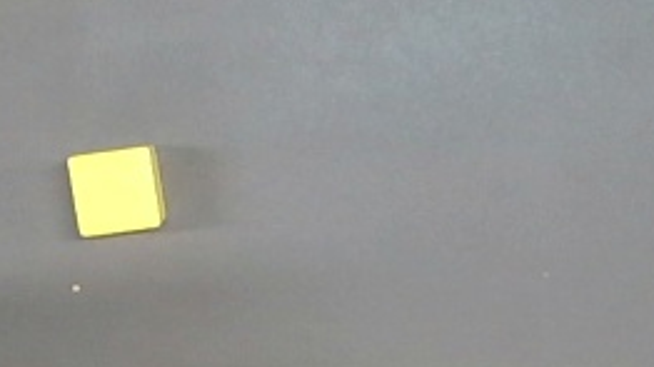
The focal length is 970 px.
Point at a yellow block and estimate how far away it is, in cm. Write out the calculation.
Location: (118, 190)
Edges: (72, 198), (161, 185)
Size in pixels = √((161 - 72)² + (198 - 185)²) = 90 px
Physical size ≈ 5.4 cm
Distance = focal length · physical size / size in pixels = 970 · 5.4 / 90 = 58.2 cm
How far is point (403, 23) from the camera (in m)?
0.616
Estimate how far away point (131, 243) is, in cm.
63.9
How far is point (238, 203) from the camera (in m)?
0.635
